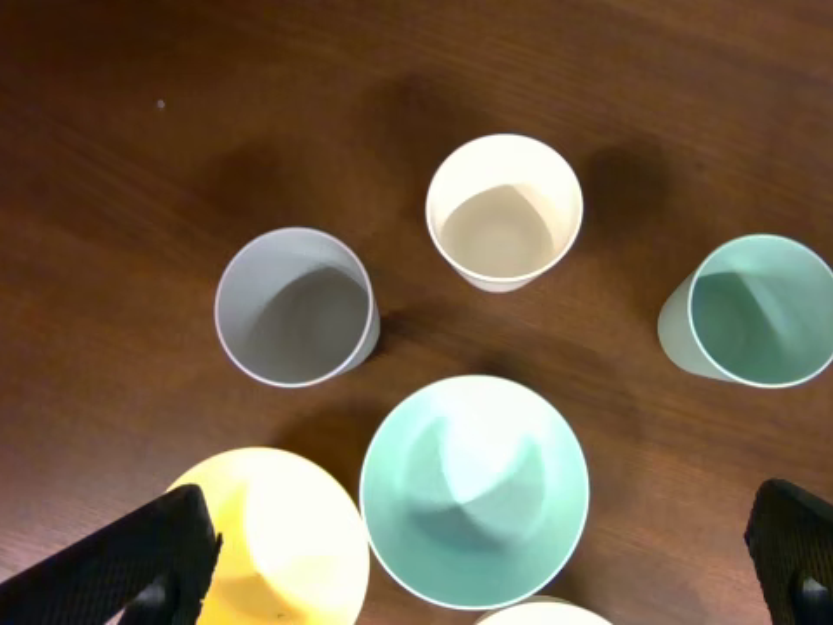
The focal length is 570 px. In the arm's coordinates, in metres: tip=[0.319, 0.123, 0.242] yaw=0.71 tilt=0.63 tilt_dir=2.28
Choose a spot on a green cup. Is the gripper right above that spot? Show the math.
Green cup: at (476, 483)
Spot straight below the gripper: (483, 442)
Error right in the image: about -0.004 m
Error up in the image: about -0.025 m
Image right, in the arm's axes = (cos(yaw), sin(yaw)) = (cos(0.71), sin(0.71)) = (0.758, 0.652)
Image up, in the arm's axes = (-sin(yaw), cos(yaw)) = (-0.652, 0.758)
Move = error right * image right + error up * image up = -0.004 * (0.758, 0.652) + (-0.025) * (-0.652, 0.758) = (0.013, -0.022) m
Target = tip + move = (0.319, 0.123) + (0.013, -0.022) = (0.332, 0.101) m
Distance to move = sqrt(0.013^2 + (-0.022)^2) = 0.026 m
Lined up (within 0.02 m)? 0.026 >= 0.02, so no
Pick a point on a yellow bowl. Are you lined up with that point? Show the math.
Yellow bowl: at (290, 573)
Spot straight below the gripper: (483, 442)
Error right in the image: about -0.112 m
Error up in the image: about -0.079 m
Image right, in the arm's axes = (cos(yaw), sin(yaw)) = (cos(0.71), sin(0.71)) = (0.758, 0.652)
Image up, in the arm's axes = (-sin(yaw), cos(yaw)) = (-0.652, 0.758)
Move = error right * image right + error up * image up = -0.112 * (0.758, 0.652) + (-0.079) * (-0.652, 0.758) = (-0.033, -0.133) m
Target = tip + move = (0.319, 0.123) + (-0.033, -0.133) = (0.286, -0.010) m
Distance to move = sqrt((-0.033)^2 + (-0.133)^2) = 0.137 m
Lined up (within 0.02 m)? 0.137 >= 0.02, so no
